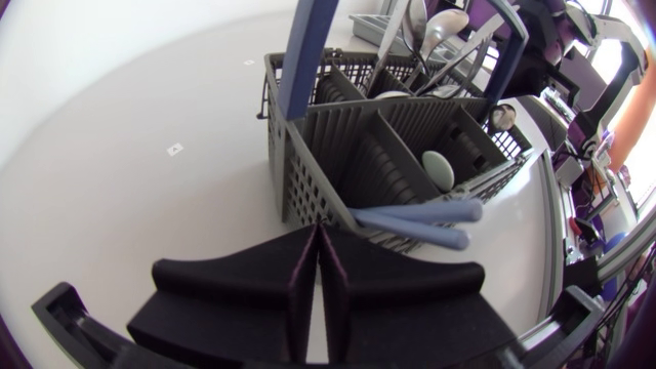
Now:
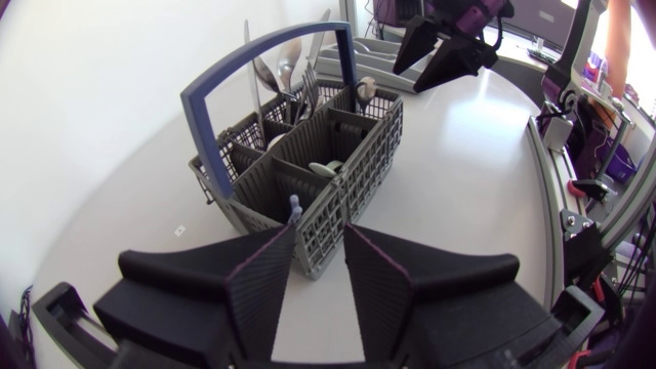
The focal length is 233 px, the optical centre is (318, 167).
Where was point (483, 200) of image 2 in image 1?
[503, 205]
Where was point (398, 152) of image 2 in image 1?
hidden
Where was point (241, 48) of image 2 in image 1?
out of view
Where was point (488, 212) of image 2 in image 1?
[507, 218]
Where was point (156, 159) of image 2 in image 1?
[160, 68]
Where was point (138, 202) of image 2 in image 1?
[128, 109]
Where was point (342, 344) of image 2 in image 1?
hidden
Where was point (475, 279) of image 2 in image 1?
on the gripper
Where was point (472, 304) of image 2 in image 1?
on the gripper
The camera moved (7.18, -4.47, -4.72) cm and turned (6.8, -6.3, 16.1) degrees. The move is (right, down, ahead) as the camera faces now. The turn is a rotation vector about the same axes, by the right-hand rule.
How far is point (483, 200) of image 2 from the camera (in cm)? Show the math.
Same point in image 1: (503, 205)
Lens distortion: too large to triangulate
Depth by eye ≈ 27.1 cm
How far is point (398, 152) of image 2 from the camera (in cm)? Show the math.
Same point in image 1: hidden, so can't triangulate
Depth by eye ≈ 36.5 cm
